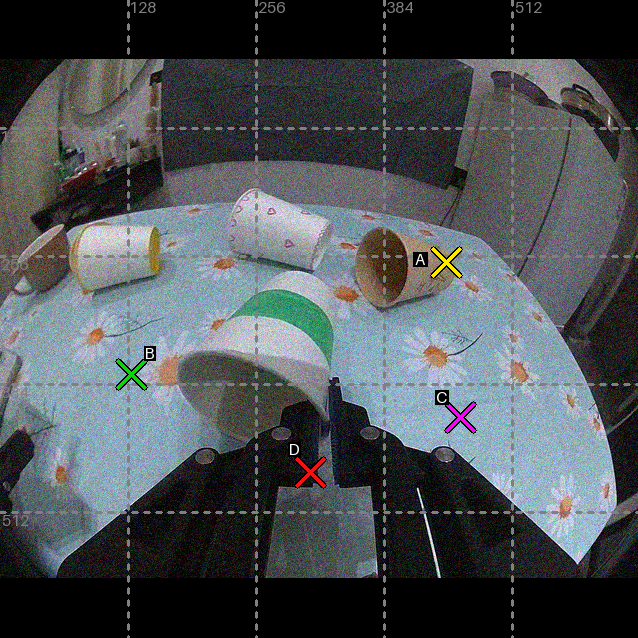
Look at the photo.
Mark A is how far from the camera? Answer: 20.8 cm.
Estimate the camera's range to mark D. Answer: 6.2 cm.
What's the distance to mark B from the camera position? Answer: 13.9 cm.
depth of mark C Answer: 14.6 cm.
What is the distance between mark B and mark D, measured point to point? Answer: 15.5 cm.
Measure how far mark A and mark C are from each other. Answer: 14.2 cm.
